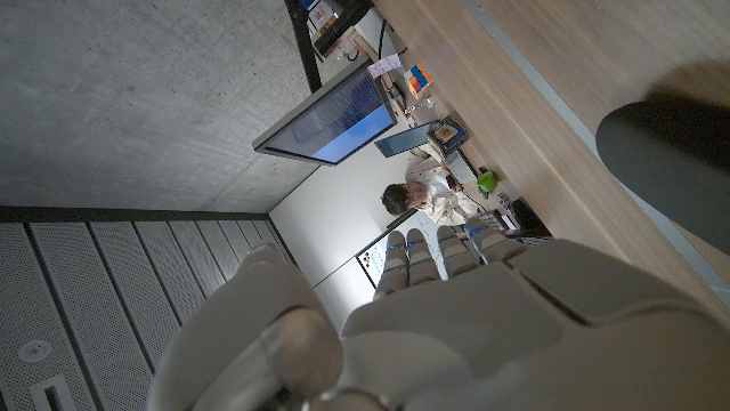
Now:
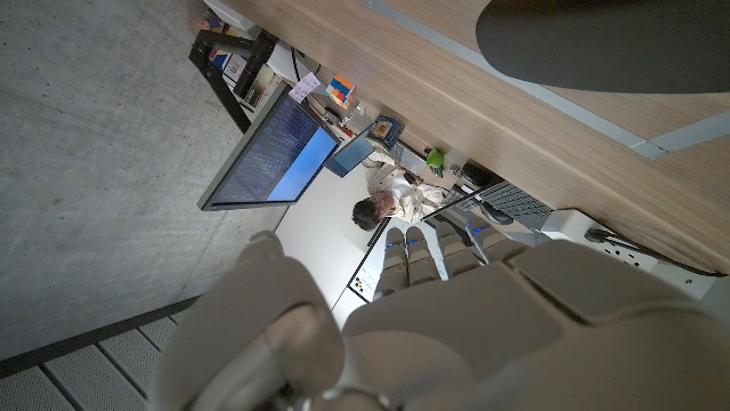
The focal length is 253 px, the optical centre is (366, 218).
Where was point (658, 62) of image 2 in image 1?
out of view
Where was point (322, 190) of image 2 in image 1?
[362, 161]
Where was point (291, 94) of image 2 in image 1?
[370, 68]
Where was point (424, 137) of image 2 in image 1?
[484, 156]
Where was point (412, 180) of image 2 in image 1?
[452, 185]
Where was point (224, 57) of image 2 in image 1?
[312, 1]
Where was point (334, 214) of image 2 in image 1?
[366, 187]
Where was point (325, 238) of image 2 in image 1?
[349, 204]
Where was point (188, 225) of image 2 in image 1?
[232, 147]
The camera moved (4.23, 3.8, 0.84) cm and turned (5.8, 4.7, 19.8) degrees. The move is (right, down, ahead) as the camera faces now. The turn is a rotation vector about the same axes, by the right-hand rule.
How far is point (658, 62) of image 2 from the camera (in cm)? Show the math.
Same point in image 1: out of view, so can't triangulate
Estimated depth: about 13.7 cm
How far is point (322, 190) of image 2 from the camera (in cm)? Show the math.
Same point in image 1: (362, 161)
Lens distortion: small
With the camera's turn undone = (362, 161) rotated by (-5.8, -4.7, -19.8) degrees = (327, 195)
Shift in x = 327 - 322 = 5 px, too small to triangulate
Estimated depth: about 246.2 cm
